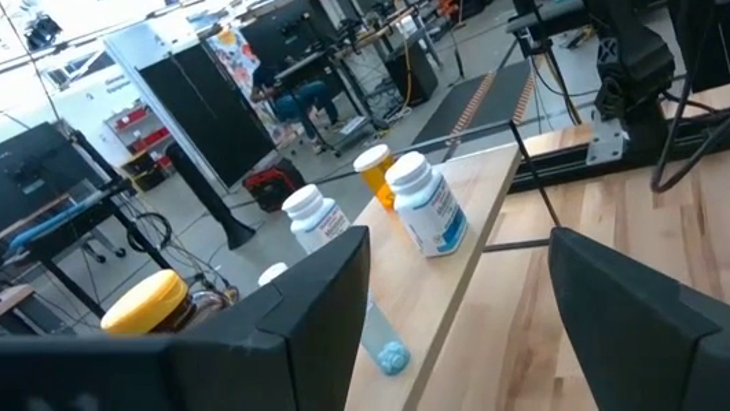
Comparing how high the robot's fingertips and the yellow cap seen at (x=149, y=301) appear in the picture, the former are higher.
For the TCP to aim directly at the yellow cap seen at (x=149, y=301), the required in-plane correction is 6.5 inches left and 4.0 inches down.
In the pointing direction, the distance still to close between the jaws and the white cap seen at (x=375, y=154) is 15.2 inches.
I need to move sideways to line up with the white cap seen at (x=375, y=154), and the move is 2.5 inches left.
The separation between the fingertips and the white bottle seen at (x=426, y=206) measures 10.2 inches.
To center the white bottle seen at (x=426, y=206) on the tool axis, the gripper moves 0.2 inches left and 4.0 inches down.
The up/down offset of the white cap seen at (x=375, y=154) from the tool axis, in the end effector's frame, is 4.1 inches down.
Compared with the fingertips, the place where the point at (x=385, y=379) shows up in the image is lower.
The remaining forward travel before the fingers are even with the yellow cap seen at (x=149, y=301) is 4.4 inches.
